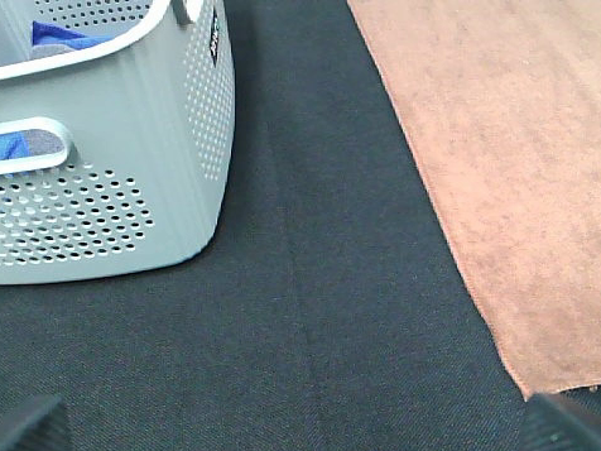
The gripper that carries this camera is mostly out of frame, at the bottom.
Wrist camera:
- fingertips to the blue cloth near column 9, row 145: left 20 cm, then up 0 cm, then forward 35 cm
